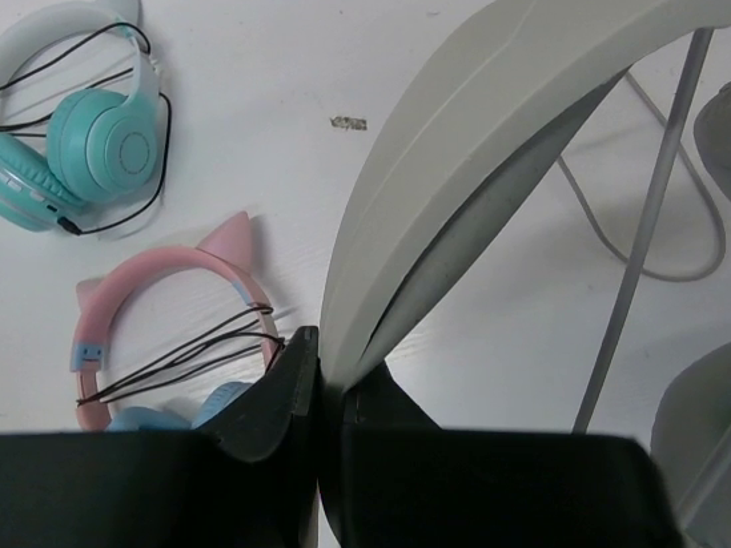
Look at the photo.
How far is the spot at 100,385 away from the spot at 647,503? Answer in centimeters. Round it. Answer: approx 47 centimeters
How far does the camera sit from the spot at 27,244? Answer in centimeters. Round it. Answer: It's roughly 46 centimeters from the lens.
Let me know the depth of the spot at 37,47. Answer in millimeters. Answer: The camera is 478 millimeters from the spot at 37,47.
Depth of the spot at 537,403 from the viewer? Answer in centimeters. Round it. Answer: Around 38 centimeters.
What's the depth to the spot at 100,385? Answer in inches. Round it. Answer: Approximately 17 inches.
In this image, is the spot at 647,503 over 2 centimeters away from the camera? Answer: yes
